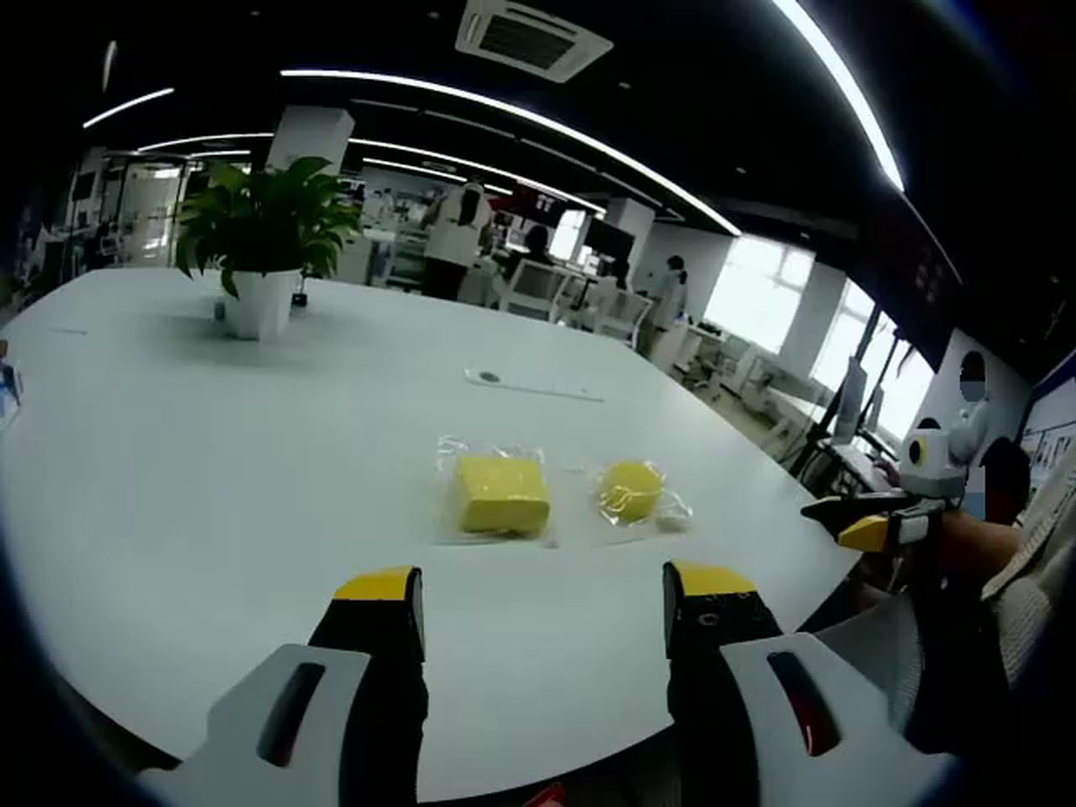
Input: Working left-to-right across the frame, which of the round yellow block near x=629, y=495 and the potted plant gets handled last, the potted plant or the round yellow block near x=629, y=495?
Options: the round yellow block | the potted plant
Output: the round yellow block
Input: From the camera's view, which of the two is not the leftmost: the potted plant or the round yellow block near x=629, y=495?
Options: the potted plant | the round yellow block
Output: the round yellow block
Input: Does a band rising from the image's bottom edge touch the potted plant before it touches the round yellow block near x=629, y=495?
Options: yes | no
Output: no
